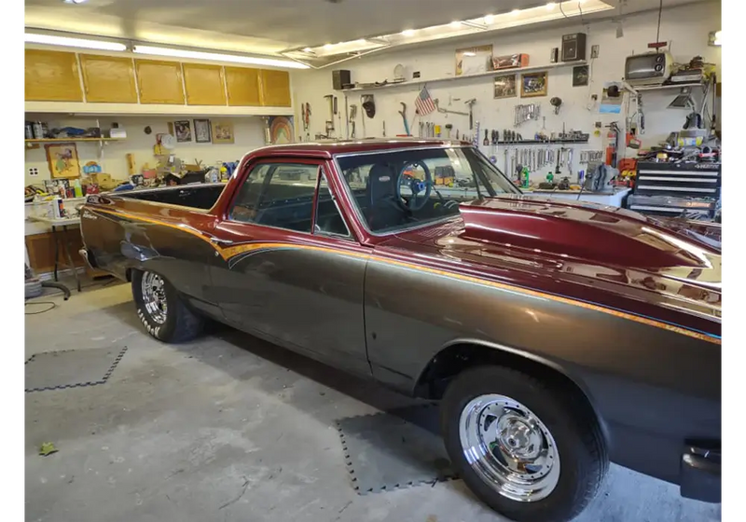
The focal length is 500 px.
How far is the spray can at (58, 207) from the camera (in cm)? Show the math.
Edges: (56, 196), (59, 218)
Physical size ≈ 24.3 cm
Size in pixels = sqrt((59 - 56)^2 + (218 - 196)^2) = 22 px
Distance = focal length * physical size / size in pixels = 500 * 24.3 / 22 = 552.3 cm
